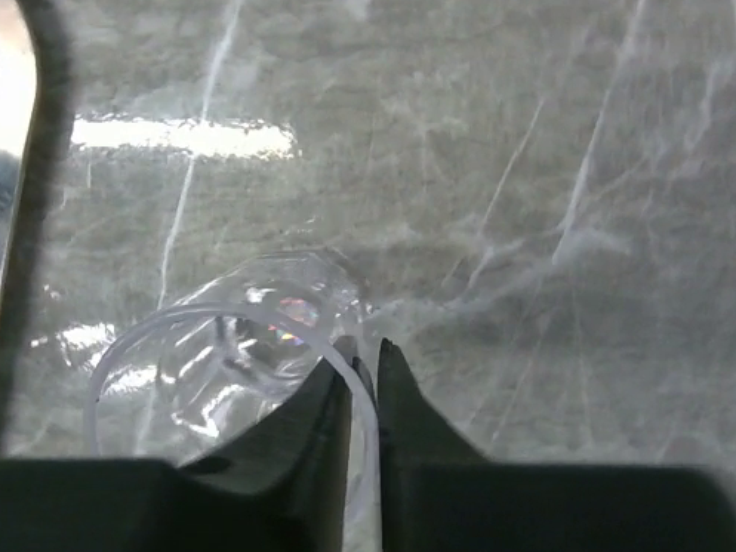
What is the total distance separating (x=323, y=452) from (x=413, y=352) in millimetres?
114

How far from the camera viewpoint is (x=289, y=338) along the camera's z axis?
0.642 feet

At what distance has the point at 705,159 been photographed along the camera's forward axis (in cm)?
17.0

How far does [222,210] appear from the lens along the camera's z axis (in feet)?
0.617

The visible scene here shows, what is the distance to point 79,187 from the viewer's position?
19.1 centimetres

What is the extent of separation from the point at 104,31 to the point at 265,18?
5.0 centimetres

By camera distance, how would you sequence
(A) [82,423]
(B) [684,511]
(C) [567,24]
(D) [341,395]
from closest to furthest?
(B) [684,511]
(D) [341,395]
(C) [567,24]
(A) [82,423]

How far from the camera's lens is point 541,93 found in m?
0.171

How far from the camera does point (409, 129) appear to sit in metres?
0.177

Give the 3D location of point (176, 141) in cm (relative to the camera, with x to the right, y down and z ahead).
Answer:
(-6.0, -4.2, 18.5)

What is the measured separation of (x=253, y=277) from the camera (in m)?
0.192

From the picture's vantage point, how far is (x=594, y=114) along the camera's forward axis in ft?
0.559

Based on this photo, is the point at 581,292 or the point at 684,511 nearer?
the point at 684,511

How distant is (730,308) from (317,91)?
0.145 metres

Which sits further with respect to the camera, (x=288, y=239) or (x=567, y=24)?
(x=288, y=239)

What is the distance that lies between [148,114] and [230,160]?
0.095ft

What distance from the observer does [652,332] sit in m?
0.183

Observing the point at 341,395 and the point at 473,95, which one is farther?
the point at 473,95

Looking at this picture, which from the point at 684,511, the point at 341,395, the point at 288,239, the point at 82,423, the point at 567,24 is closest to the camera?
the point at 684,511

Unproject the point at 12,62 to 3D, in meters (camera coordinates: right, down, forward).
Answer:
(-0.105, -0.063, 0.175)

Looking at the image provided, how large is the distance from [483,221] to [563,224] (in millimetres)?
25

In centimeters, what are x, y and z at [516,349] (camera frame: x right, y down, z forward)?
(4.8, 2.4, 18.9)

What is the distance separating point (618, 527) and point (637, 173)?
0.163 meters
